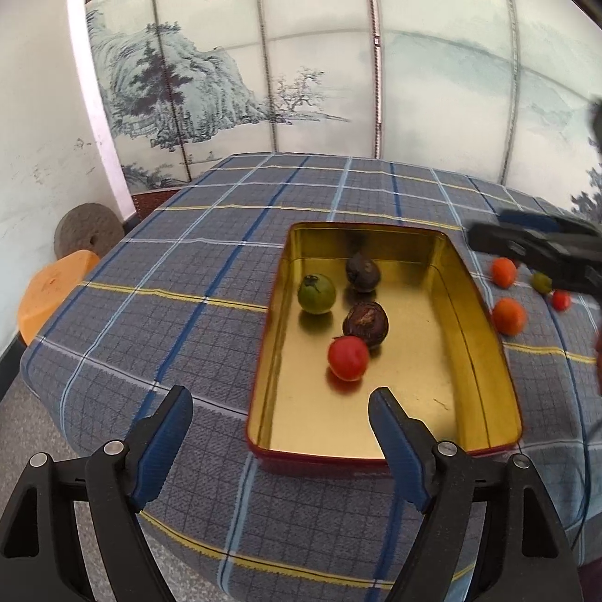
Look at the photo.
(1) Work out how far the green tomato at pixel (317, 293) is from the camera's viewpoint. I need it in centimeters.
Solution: roughly 23.9cm
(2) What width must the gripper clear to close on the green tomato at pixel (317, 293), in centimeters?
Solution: roughly 3.3cm
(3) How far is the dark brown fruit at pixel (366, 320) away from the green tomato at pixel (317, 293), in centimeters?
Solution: roughly 4.7cm
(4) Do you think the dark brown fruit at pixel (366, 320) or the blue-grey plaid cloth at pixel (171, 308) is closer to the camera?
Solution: the dark brown fruit
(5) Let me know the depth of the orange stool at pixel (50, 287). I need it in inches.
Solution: roughly 25.3in
